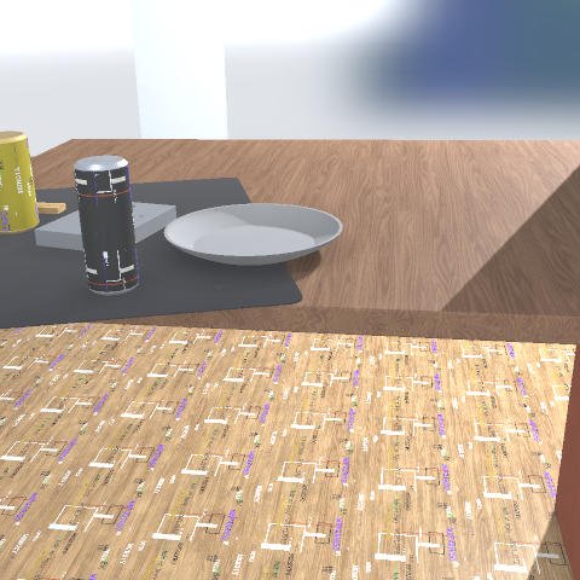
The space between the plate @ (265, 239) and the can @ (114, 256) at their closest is 5.7 centimeters.
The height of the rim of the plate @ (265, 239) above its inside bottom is 2.0 centimeters.
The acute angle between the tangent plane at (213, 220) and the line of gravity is 58 deg.
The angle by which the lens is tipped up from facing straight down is 68 deg.
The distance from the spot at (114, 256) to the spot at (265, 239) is 21.9 centimeters.
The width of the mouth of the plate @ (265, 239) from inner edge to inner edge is 20.2 centimeters.
